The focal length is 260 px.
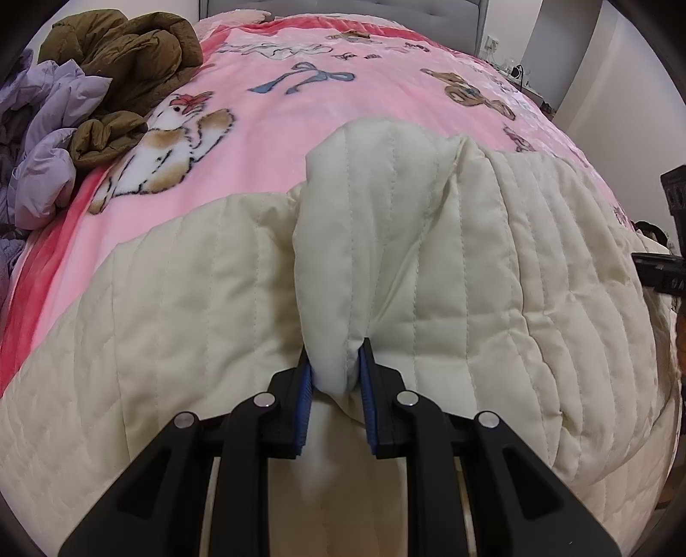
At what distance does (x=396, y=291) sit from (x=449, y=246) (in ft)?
0.12

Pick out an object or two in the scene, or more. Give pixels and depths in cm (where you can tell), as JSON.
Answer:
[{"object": "brown jacket", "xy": [128, 46]}, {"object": "pink blanket", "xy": [343, 102], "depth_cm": 28.4}, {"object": "cream quilted coat", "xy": [429, 256], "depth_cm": 12.7}, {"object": "purple garment", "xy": [46, 128]}]

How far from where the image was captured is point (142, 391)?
83mm

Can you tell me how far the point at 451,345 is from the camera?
0.12m

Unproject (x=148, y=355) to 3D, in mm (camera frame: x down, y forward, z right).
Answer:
(29, 89, -82)

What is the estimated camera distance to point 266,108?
26.0 cm

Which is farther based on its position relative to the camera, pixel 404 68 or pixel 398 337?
pixel 404 68

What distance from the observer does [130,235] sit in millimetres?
162

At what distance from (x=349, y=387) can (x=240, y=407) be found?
49 mm

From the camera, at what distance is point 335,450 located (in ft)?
0.31

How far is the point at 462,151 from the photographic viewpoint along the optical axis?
0.458 ft

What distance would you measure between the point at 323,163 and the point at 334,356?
0.08 metres

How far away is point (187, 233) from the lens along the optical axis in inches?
4.63

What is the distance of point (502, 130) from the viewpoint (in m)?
0.32

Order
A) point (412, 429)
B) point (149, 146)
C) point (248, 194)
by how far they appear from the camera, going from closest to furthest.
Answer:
1. point (412, 429)
2. point (248, 194)
3. point (149, 146)

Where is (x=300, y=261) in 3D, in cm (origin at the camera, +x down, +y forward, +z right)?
(-1.1, 10.6, -1.6)

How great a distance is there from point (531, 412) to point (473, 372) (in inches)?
1.67

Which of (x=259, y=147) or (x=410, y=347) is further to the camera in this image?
(x=259, y=147)
